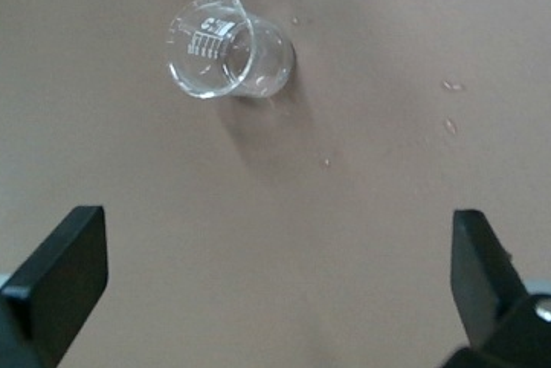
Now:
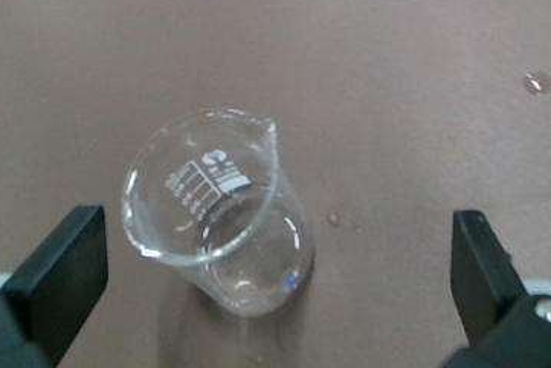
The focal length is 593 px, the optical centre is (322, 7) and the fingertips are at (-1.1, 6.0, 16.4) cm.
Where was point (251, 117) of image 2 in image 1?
out of view
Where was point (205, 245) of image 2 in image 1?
[229, 75]
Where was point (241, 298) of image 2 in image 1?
[263, 88]
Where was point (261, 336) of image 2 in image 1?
[283, 102]
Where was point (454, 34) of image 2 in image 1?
out of view
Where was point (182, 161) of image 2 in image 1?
[191, 36]
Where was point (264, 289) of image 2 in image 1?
[273, 76]
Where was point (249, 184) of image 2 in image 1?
[235, 24]
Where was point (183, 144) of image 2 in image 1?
[187, 31]
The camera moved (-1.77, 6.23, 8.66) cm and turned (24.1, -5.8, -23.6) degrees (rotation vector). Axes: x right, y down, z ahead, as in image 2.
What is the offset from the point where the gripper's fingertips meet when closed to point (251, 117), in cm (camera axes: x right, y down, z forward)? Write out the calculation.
Match in image 1: out of view, so can't triangulate
Depth ≈ 26.0 cm
Right of the camera = (x - centre x) · depth / focal length = (251 - 322) · 26.0 / 593 = -3.1 cm
Down from the camera = (y - centre y) · depth / focal length = (117 - 7) · 26.0 / 593 = 4.8 cm
From the fingertips = (right, down, depth) - fingertips = (-3.1, 4.8, 26.0) - (-1.1, 6.0, 16.4) = (-2.0, -1.2, 9.6) cm
If I closed now, would that point be between the fingertips? no
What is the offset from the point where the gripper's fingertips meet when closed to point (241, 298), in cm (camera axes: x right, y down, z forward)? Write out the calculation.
Match in image 1: (263, 88)
Lens distortion: small
With the camera's turn undone = (263, 88) rotated by (-24.1, 5.8, 23.6) degrees = (230, 341)
Disparity in y = 341 - 298 = 43 px
Pixels from centre = 341 - 7 = 334 px
Depth = (focal length · move down - pixels from centre · move ahead) / disparity = (593 · 6.23 - 334 · 8.66) / 43 = (3694.39 - 2892.44) / 43 = 801.95 / 43 = 18.7 cm
Right of the camera = (x - centre x) · depth / focal length = (241 - 322) · 18.7 / 593 = -2.6 cm
Down from the camera = (y - centre y) · depth / focal length = (298 - 7) · 18.7 / 593 = 9.2 cm
From the fingertips = (right, down, depth) - fingertips = (-2.6, 9.2, 18.7) - (-1.1, 6.0, 16.4) = (-1.5, 3.2, 2.3) cm
If I closed now, would that point be between the fingertips? no
